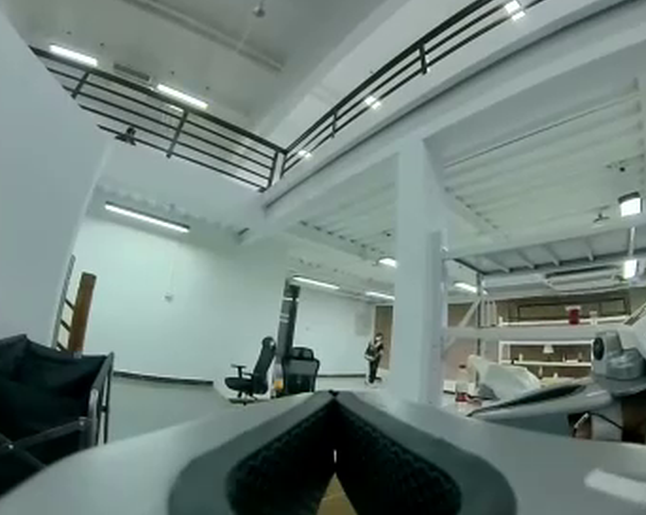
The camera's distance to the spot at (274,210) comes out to 352 cm.
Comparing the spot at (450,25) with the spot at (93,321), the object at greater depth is the spot at (93,321).
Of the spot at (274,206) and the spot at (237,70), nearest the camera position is the spot at (274,206).
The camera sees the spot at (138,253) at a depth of 388 cm.
